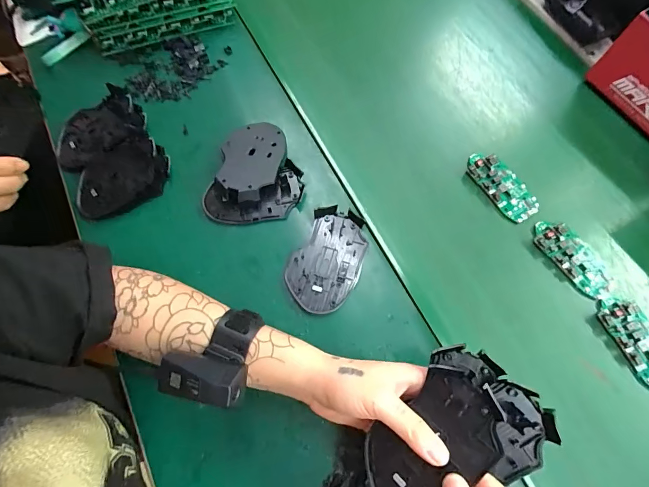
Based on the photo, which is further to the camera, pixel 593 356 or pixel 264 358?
pixel 593 356

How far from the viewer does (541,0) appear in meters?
0.544

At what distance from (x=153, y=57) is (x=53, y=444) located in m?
0.479

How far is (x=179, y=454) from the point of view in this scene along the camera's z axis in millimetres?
331

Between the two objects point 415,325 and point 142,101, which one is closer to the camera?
point 415,325

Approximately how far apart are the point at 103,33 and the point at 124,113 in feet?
0.490

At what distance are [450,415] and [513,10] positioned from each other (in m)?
0.594

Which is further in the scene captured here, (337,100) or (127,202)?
(337,100)

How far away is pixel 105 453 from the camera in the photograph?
0.232m

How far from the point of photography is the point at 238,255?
396mm

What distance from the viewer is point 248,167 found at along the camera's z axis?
407 mm

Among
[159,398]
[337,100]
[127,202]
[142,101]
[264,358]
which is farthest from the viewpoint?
[337,100]

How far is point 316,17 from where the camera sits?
797mm

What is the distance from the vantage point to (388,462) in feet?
0.880

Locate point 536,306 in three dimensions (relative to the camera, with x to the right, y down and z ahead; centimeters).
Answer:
(23.0, 6.9, 38.1)

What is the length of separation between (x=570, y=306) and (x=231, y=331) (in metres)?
0.356

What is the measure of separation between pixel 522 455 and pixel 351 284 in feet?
0.659

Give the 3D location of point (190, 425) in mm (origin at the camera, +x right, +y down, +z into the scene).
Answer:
(-130, 176, 341)

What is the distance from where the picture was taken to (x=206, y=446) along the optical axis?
0.335 meters

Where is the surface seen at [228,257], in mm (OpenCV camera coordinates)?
(-108, 15, 396)

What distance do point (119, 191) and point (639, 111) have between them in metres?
0.651

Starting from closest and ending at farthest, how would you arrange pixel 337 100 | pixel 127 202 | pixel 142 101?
pixel 127 202 < pixel 142 101 < pixel 337 100

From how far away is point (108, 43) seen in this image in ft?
1.622
